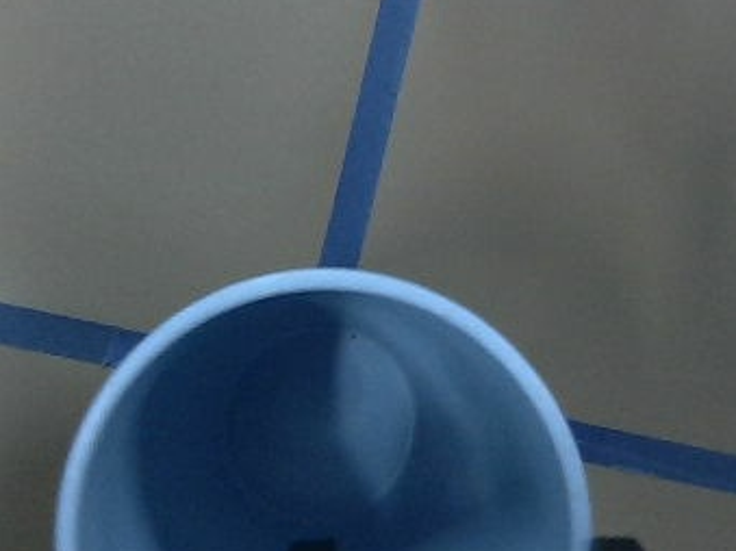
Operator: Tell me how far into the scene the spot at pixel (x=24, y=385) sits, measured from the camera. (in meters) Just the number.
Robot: 0.258
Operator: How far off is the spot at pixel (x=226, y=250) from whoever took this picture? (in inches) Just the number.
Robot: 10.4
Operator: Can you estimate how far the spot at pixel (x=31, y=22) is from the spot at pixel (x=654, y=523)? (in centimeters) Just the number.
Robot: 21.3
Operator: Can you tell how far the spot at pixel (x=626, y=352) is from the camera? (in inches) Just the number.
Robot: 10.9
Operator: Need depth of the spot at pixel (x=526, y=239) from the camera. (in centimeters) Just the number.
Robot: 27.5
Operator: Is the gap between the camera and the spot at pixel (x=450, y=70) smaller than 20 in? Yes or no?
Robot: yes
